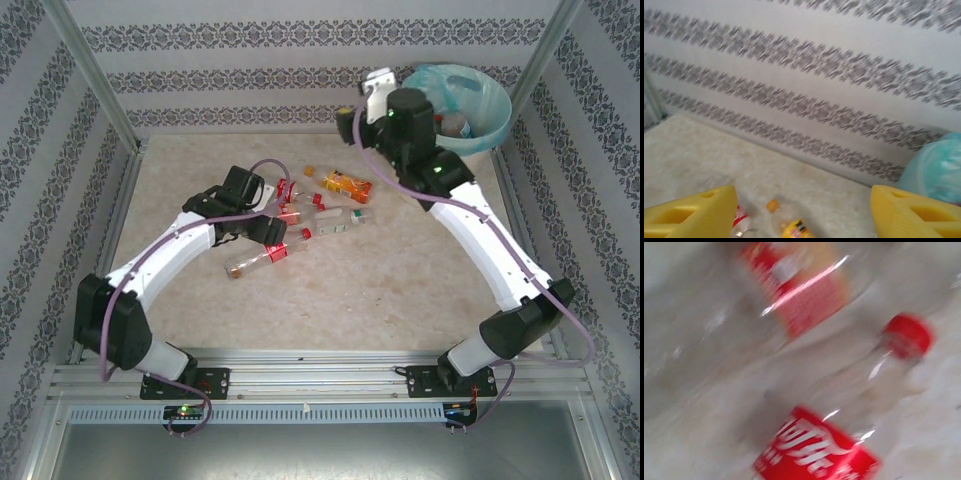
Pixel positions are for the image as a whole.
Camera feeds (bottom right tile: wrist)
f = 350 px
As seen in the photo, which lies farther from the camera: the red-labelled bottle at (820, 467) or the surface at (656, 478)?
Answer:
The surface at (656, 478)
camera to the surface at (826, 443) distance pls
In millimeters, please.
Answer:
About 183 millimeters
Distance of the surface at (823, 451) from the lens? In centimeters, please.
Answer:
About 18.2 centimeters
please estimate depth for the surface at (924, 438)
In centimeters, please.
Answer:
About 24.0 centimeters
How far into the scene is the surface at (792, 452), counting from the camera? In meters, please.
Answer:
About 0.185 meters
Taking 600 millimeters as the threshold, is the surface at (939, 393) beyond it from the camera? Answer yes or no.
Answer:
No
